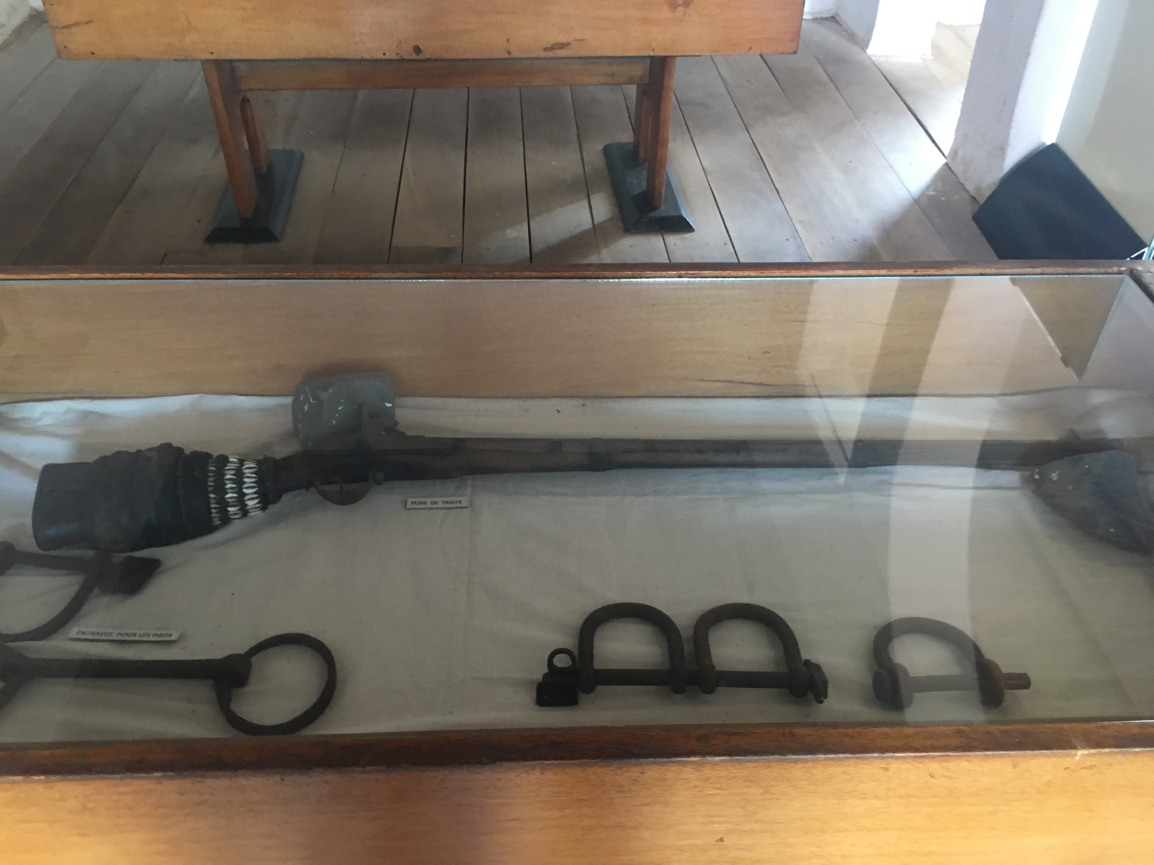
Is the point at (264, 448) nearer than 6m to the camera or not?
yes
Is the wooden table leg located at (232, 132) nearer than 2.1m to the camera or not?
no
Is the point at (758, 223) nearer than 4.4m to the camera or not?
yes
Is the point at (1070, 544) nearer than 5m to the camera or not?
yes
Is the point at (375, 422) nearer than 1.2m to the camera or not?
no
